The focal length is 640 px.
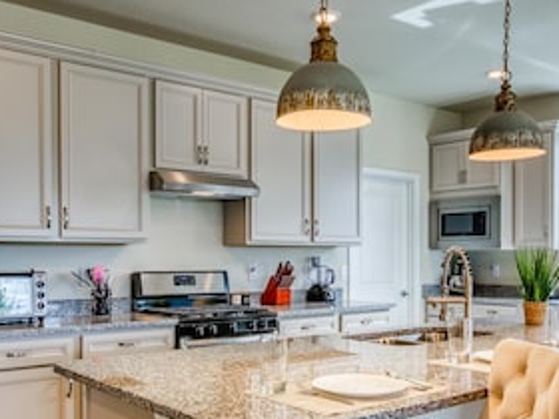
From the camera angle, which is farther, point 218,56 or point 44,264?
point 218,56

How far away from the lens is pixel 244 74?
4.92 metres

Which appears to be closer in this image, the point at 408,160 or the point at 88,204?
the point at 88,204

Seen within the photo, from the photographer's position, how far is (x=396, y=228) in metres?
6.01

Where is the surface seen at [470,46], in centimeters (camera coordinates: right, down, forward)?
(130, -110, 454)

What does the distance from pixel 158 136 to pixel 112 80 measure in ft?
1.40

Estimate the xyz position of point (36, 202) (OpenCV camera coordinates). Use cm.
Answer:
(-132, -3, 347)

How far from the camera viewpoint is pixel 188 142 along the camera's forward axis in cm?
415

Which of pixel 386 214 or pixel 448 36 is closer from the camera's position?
pixel 448 36

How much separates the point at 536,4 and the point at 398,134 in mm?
2229

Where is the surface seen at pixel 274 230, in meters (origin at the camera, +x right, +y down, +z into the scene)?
(-0.04, 0.16, 4.57)

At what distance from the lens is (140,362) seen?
2.07m

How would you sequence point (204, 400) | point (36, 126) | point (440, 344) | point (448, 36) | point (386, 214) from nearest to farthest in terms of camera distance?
1. point (204, 400)
2. point (440, 344)
3. point (36, 126)
4. point (448, 36)
5. point (386, 214)

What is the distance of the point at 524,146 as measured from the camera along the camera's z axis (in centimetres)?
270

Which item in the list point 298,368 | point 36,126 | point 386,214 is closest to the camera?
point 298,368

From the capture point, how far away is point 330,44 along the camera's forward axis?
2.04 meters

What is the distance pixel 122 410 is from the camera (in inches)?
72.1

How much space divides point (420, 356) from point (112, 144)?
2312 millimetres

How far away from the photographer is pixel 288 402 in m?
1.56

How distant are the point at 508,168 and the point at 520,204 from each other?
33 centimetres

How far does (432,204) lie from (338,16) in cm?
271

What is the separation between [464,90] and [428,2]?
6.84 feet

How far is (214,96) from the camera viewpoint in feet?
14.1
